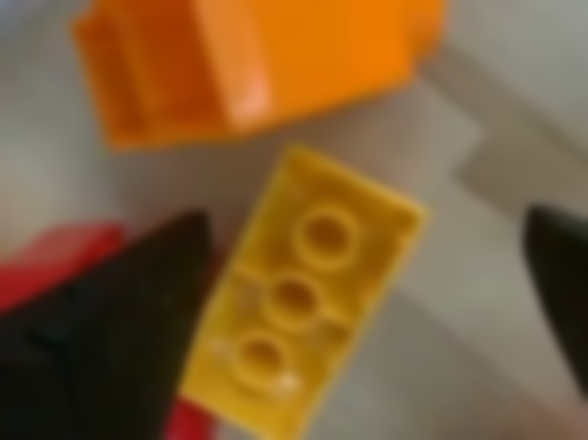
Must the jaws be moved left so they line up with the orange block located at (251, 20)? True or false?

True.

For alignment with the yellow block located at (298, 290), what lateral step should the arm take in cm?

Left by 1.7 centimetres.

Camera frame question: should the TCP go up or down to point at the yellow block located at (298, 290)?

Down.

